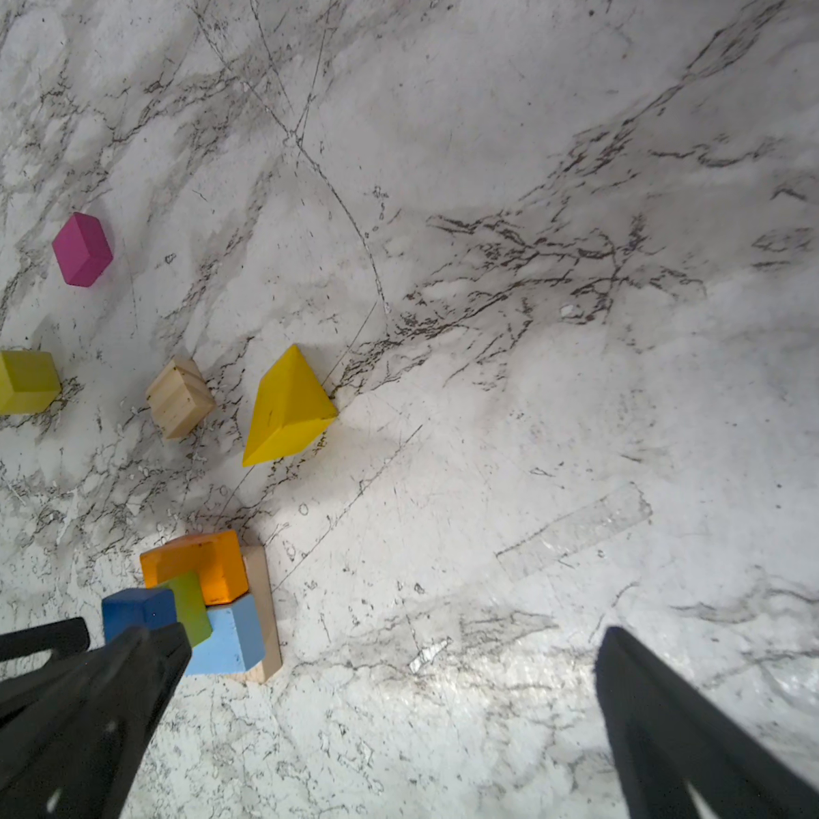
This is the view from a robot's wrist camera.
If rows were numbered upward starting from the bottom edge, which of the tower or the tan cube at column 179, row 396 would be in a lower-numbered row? The tower
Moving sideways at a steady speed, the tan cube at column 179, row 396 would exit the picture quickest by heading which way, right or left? Left
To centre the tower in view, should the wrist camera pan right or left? Left
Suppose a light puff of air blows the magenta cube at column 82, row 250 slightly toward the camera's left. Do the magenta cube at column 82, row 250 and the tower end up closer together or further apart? Further apart
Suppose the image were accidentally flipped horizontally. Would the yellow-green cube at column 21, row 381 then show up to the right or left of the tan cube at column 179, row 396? Right
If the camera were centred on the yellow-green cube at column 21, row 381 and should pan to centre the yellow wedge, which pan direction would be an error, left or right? Left
